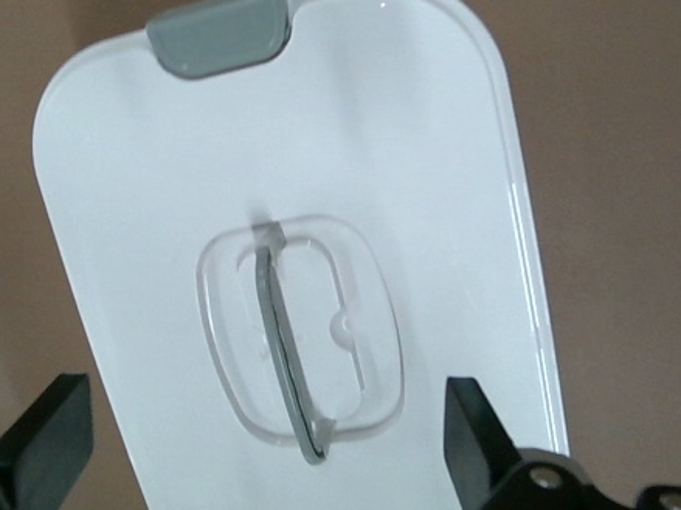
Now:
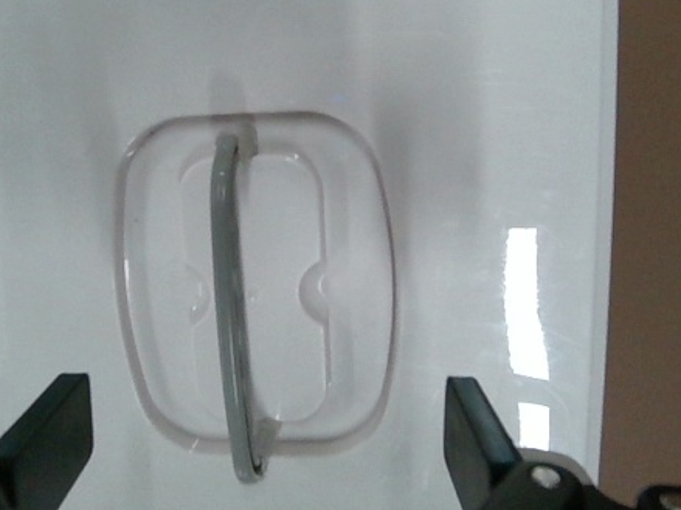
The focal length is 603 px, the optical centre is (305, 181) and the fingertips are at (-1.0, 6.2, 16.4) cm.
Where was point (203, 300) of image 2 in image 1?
[267, 346]
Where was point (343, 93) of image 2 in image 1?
[335, 200]
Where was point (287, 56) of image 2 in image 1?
[293, 181]
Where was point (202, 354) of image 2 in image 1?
[272, 381]
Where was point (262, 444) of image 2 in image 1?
[323, 436]
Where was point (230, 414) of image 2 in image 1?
[297, 420]
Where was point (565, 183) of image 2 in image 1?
[494, 237]
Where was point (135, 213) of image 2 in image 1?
[212, 294]
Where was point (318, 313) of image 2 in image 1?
[346, 344]
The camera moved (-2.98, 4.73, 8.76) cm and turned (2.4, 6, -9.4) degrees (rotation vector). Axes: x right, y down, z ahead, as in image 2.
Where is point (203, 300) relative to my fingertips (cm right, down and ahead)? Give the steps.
Match in image 1: (267, 346)
Lens distortion: small
Without the rotation = (267, 346) rotated by (-2.4, -6, 9.4) degrees = (173, 362)
Disparity in y = 362 - 300 = 62 px
Pixels from centre = 362 - 181 = 181 px
Depth = (focal length * move down - pixels from centre * move ahead) / disparity = (603 * 4.73 - 181 * 8.76) / 62 = (2852.19 - 1585.56) / 62 = 1266.63 / 62 = 20.4 cm
Right of the camera = (x - centre x) * depth / focal length = (203 - 305) * 20.4 / 603 = -3.5 cm
Down from the camera = (y - centre y) * depth / focal length = (300 - 181) * 20.4 / 603 = 4.0 cm
From the fingertips = (right, down, depth) - fingertips = (-3.5, 4.0, 20.4) - (-1.0, 6.2, 16.4) = (-2.5, -2.2, 4.0) cm
Between the fingers? no
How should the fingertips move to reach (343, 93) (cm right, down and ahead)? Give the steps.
Match in image 1: (335, 200)
Lens distortion: small
Without the rotation = (335, 200) rotated by (-2.4, -6, 9.4) degrees = (266, 225)
Disparity in y = 225 - 93 = 132 px
Pixels from centre = 225 - 181 = 44 px
Depth = (focal length * move down - pixels from centre * move ahead) / disparity = (603 * 4.73 - 44 * 8.76) / 132 = (2852.19 - 385.44) / 132 = 2466.75 / 132 = 18.7 cm
Right of the camera = (x - centre x) * depth / focal length = (343 - 305) * 18.7 / 603 = 1.2 cm
Down from the camera = (y - centre y) * depth / focal length = (93 - 181) * 18.7 / 603 = -2.7 cm
From the fingertips = (right, down, depth) - fingertips = (1.2, -2.7, 18.7) - (-1.0, 6.2, 16.4) = (2.2, -8.9, 2.3) cm
Between the fingers? no
